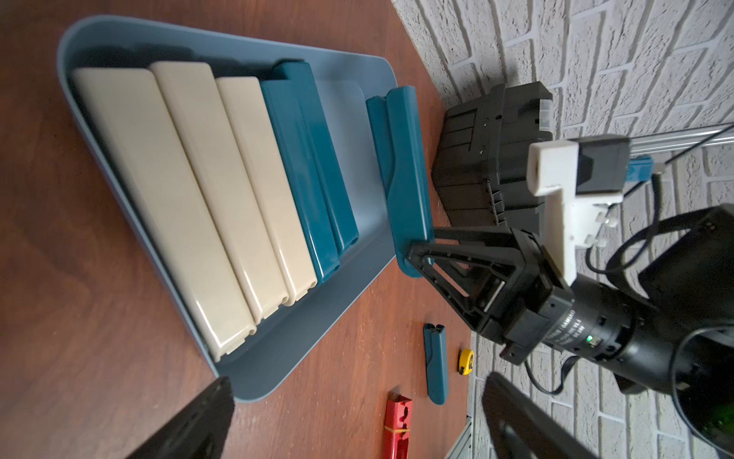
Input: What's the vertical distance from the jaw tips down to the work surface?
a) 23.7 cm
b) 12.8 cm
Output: b
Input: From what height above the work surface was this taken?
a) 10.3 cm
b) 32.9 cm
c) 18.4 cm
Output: c
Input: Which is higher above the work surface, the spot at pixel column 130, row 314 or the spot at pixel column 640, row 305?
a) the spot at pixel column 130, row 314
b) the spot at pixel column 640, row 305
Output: b
